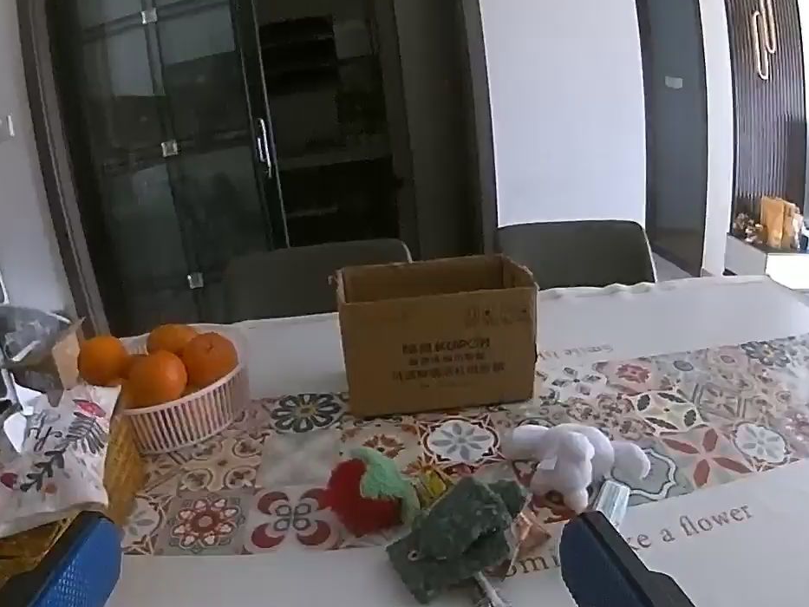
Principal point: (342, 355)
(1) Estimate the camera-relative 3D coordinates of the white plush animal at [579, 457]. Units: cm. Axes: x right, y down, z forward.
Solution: (22.0, 8.5, 45.0)
